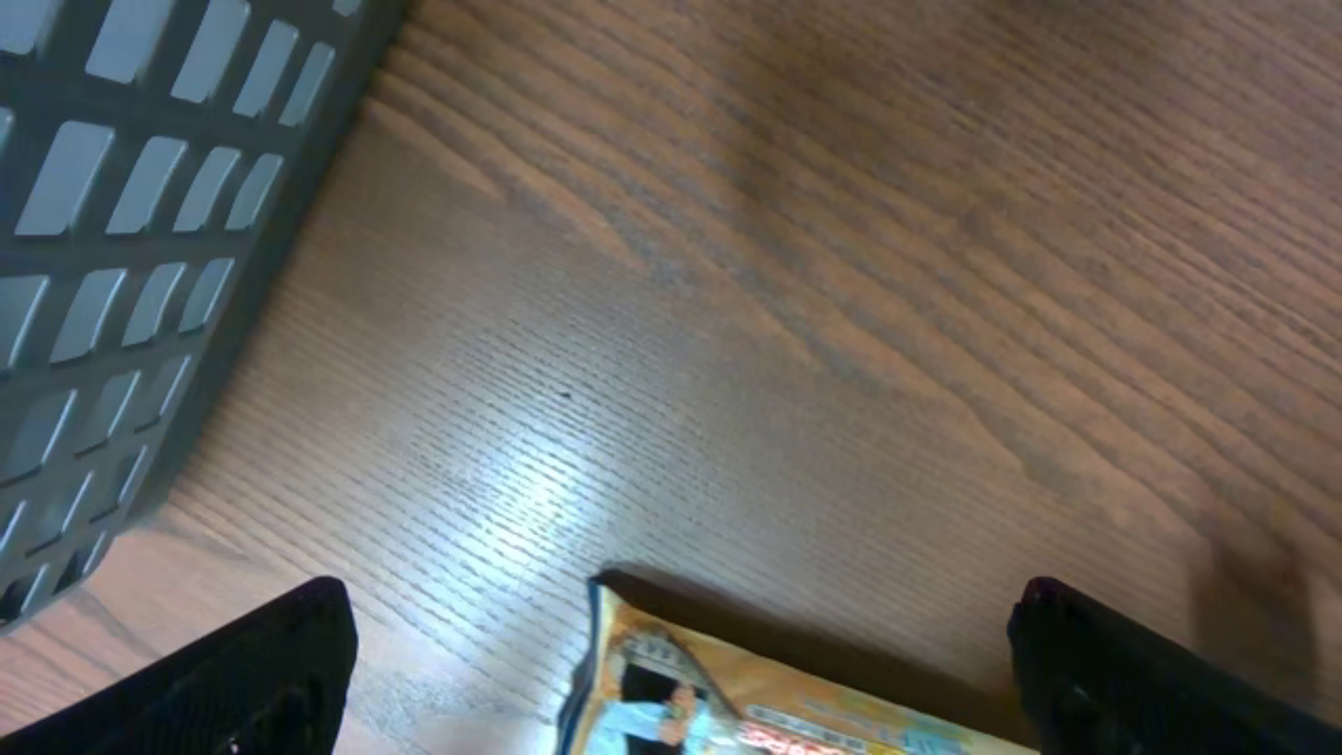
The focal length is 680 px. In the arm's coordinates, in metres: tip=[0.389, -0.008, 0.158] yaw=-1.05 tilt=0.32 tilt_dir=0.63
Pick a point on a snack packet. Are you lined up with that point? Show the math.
Snack packet: at (682, 695)
Going straight down, the gripper lands at: (689, 407)
Offset right in the image ≈ -0.001 m
Offset up in the image ≈ -0.098 m
Image right, in the arm's axes = (cos(yaw), sin(yaw)) = (cos(-1.05), sin(-1.05)) = (0.498, -0.867)
Image up, in the arm's axes = (-sin(yaw), cos(yaw)) = (0.867, 0.498)
Move = offset right × image right + offset up × image up = -0.001 × (0.498, -0.867) + (-0.098) × (0.867, 0.498) = (-0.085, -0.048) m
Target = tip + move = (0.389, -0.008) + (-0.085, -0.048) = (0.304, -0.056) m
Distance to move = √((-0.085)² + (-0.048)²) = 0.098 m
Lined up (within 0.02 m)? 0.098 ≥ 0.02, so no
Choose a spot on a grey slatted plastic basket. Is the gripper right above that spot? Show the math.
Grey slatted plastic basket: at (179, 101)
Going straight down, the gripper lands at: (689, 407)
Offset right in the image ≈ -0.117 m
Offset up in the image ≈ 0.088 m
Image right, in the arm's axes = (cos(yaw), sin(yaw)) = (cos(-1.05), sin(-1.05)) = (0.498, -0.867)
Image up, in the arm's axes = (-sin(yaw), cos(yaw)) = (0.867, 0.498)
Move = offset right × image right + offset up × image up = -0.117 × (0.498, -0.867) + 0.088 × (0.867, 0.498) = (0.018, 0.145) m
Target = tip + move = (0.389, -0.008) + (0.018, 0.145) = (0.407, 0.137) m
Distance to move = √(0.018² + 0.145²) = 0.146 m
Lined up (within 0.02 m)? 0.146 ≥ 0.02, so no
